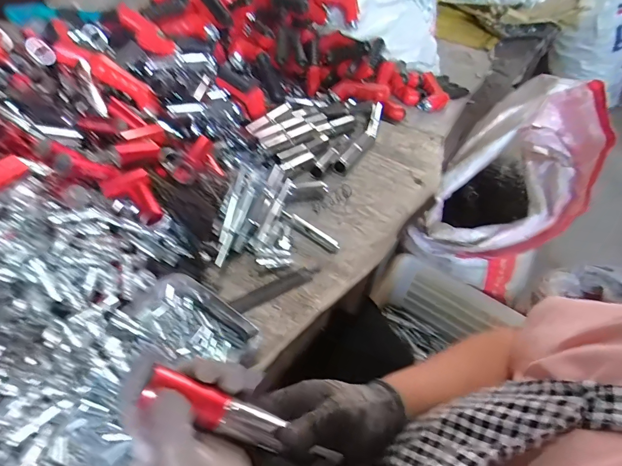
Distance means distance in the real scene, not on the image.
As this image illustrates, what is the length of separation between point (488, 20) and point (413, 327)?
41.87 inches

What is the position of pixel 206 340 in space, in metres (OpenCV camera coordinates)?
(-0.130, 0.134, 0.453)

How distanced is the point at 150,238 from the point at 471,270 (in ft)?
2.380

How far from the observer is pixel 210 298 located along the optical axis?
47.3 cm

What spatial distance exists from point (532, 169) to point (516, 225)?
19.1cm

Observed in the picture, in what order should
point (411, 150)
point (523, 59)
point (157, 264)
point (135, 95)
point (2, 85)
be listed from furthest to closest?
point (523, 59)
point (411, 150)
point (135, 95)
point (2, 85)
point (157, 264)

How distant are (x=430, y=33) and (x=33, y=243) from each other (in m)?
1.090

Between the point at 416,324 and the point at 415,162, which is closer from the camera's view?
the point at 415,162

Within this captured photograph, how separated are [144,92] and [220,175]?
0.239 m

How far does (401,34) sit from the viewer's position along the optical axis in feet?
3.283

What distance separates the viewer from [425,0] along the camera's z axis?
1.003 meters

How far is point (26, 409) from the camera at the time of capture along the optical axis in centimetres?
35.9

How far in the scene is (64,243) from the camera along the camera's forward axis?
0.443m

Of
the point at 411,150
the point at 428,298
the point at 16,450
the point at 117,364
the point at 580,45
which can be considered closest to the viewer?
the point at 16,450

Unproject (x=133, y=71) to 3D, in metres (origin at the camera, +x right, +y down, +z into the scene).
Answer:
(-0.359, -0.327, 0.735)

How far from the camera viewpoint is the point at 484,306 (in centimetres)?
92.3

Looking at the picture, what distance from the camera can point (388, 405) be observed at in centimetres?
33.3

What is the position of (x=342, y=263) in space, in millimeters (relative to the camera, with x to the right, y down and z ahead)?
(49, 46, 561)

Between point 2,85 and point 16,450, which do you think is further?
point 2,85

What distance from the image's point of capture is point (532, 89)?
75.6 centimetres

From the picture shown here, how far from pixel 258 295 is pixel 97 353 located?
0.203m

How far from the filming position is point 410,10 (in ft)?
3.292
